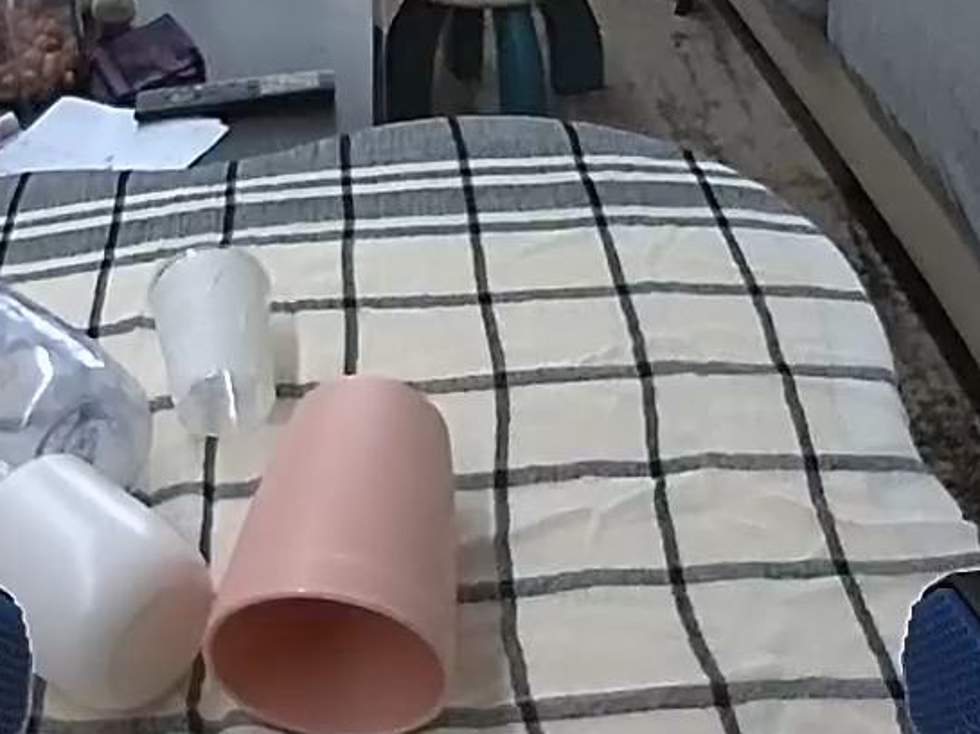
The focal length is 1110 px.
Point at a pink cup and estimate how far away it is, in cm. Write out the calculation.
Pixel: (335, 666)
Opposite edges: (237, 539), (455, 576)
Apparent size = sqrt((455 - 237)**2 + (576 - 539)**2) = 221 px
Actual size ~ 6.5 cm
Distance from the camera = focal length * actual size / apparent size = 1110 * 6.5 / 221 = 32.6 cm
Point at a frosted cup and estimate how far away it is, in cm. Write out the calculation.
Pixel: (214, 292)
Opposite edges: (208, 248), (218, 435)
Apparent size = sqrt((218 - 208)**2 + (435 - 248)**2) = 187 px
Actual size ~ 7.6 cm
Distance from the camera = focal length * actual size / apparent size = 1110 * 7.6 / 187 = 45.1 cm
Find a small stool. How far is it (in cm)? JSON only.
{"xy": [454, 8], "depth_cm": 157.2}
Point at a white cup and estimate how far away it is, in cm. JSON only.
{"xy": [105, 583], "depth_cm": 30.8}
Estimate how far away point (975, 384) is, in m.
1.127
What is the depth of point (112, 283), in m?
0.518
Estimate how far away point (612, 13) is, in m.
1.937
